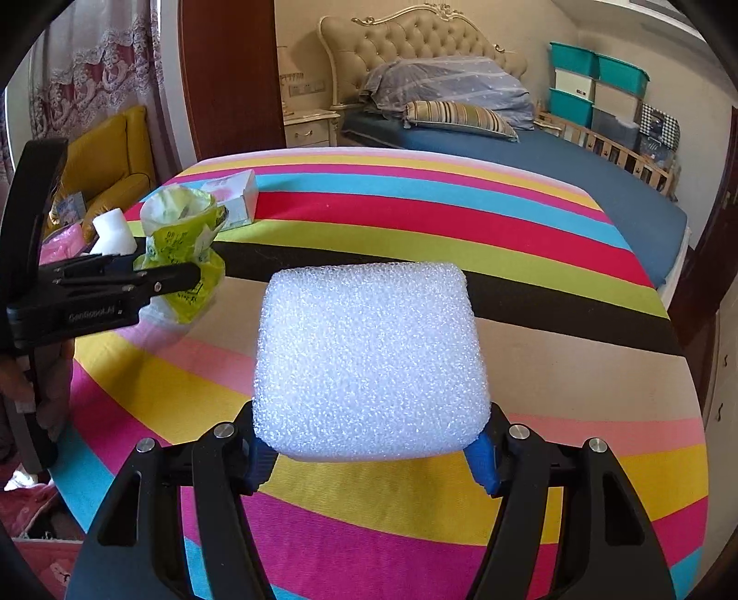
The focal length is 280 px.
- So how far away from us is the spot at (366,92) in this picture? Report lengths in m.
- 1.375 m
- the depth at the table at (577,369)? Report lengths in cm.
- 14.7 cm
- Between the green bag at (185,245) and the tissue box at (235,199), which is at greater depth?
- the tissue box
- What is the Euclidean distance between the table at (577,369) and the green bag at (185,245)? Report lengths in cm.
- 27.4 cm
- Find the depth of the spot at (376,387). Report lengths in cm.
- 7.8 cm
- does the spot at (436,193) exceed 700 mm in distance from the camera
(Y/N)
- N
